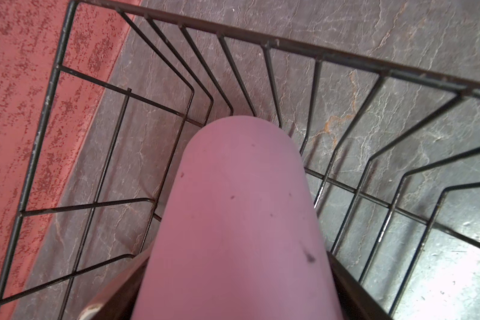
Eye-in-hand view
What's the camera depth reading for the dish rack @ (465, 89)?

Around 0.068 meters.

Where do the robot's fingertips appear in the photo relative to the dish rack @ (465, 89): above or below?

The robot's fingertips appear below the dish rack @ (465, 89) in the photo.

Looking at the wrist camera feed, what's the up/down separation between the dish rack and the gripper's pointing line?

Approximately 0.074 meters up.

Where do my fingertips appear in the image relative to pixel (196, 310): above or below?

In the image, the fingertips are above pixel (196, 310).

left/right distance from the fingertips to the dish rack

0.077 meters to the right, roughly.

